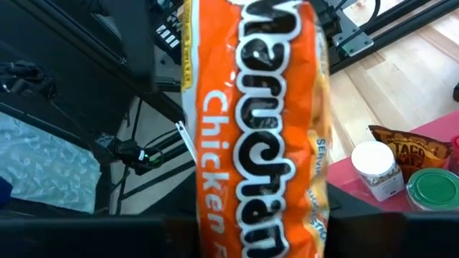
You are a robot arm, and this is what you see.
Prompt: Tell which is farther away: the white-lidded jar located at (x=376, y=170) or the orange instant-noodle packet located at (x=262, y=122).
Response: the white-lidded jar

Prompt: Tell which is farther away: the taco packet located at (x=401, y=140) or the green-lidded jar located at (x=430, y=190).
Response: the taco packet

